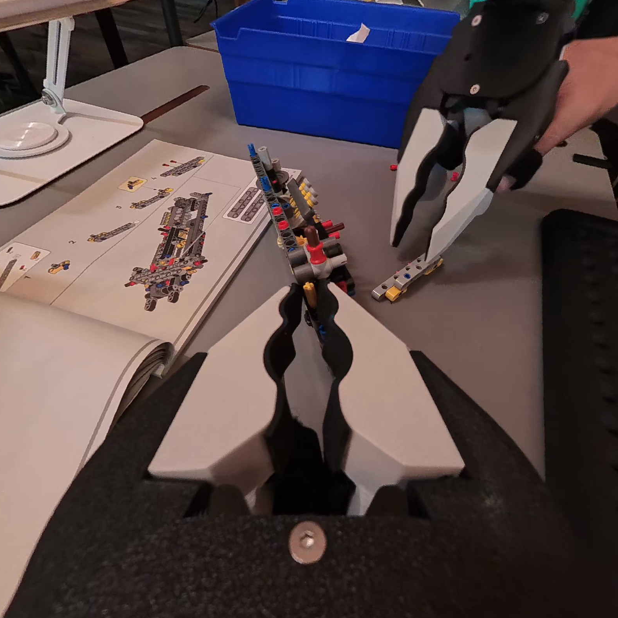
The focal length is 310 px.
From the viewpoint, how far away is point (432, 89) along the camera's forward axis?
0.24 meters

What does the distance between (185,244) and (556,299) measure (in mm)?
313

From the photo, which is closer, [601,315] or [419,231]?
[601,315]

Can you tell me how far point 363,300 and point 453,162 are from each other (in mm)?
138

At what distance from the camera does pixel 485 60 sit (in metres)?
0.21

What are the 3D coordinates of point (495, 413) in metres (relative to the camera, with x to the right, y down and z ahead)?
(0.122, 0.069, 0.200)

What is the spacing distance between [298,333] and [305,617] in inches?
7.68

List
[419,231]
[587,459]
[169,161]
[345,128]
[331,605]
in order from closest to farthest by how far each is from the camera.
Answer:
[331,605] < [587,459] < [419,231] < [169,161] < [345,128]

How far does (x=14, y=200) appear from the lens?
1.031 ft

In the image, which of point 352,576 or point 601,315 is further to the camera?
point 601,315

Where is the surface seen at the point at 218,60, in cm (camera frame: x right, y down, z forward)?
(-16.5, -45.3, 60.4)

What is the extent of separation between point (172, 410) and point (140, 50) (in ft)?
11.85

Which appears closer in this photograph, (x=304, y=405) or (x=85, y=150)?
(x=304, y=405)

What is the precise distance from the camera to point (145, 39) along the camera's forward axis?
286.5cm

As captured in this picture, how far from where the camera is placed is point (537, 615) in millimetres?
40

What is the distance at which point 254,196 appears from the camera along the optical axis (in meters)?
0.34

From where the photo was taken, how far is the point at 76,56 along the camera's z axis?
253.5cm

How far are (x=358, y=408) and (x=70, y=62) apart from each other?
11.413 ft

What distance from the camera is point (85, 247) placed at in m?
0.28

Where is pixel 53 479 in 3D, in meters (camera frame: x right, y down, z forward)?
(-0.126, 0.085, 0.152)

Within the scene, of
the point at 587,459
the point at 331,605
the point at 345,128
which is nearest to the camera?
the point at 331,605

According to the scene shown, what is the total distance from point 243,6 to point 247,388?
20.88 inches

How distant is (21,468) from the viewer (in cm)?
15.7
